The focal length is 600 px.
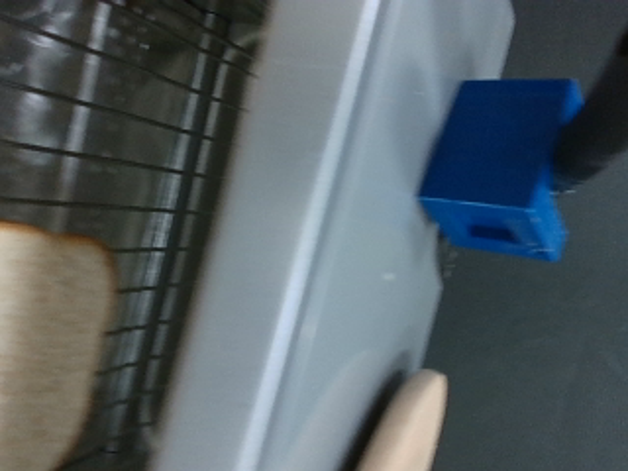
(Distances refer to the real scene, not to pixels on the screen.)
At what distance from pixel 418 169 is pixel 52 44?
0.177 meters

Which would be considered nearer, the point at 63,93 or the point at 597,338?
the point at 63,93

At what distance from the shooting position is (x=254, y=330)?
144mm

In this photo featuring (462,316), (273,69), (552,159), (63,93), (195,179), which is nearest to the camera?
(273,69)

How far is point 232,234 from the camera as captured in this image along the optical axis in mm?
143

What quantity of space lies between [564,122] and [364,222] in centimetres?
7.7

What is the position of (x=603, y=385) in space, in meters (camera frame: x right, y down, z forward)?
(0.193, 0.105, 0.417)

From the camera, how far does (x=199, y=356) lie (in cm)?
14.5

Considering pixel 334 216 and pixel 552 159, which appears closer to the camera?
pixel 334 216

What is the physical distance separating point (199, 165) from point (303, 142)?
0.810 ft

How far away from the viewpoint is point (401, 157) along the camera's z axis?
0.183 meters

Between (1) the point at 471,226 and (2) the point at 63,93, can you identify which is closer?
(1) the point at 471,226

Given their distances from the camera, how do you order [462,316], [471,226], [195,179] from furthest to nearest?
[462,316] → [195,179] → [471,226]

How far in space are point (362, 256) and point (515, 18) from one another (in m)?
0.352

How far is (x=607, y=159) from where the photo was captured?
0.555 ft

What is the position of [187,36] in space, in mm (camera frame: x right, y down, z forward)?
(-77, -112, 343)

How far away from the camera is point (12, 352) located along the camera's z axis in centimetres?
19.6

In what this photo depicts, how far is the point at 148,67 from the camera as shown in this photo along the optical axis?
0.316 meters

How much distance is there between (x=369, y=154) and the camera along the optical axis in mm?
157

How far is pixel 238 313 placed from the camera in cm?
14.4

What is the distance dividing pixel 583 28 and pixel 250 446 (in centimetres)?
40.3

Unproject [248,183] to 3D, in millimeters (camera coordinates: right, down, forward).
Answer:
(-18, -12, 143)

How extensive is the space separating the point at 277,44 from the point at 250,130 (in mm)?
21
